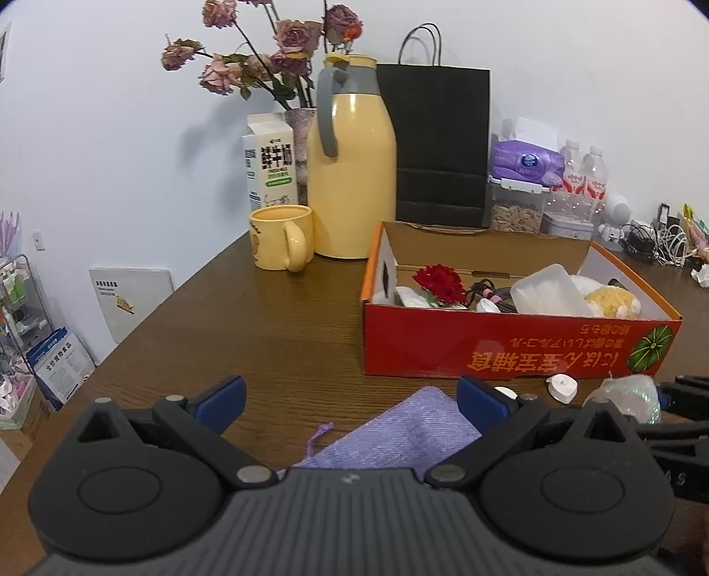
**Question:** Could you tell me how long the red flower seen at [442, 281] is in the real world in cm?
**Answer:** 5.8 cm

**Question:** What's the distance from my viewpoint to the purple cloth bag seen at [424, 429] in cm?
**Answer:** 21.6 cm

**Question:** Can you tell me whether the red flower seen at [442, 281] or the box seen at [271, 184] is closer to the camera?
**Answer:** The red flower

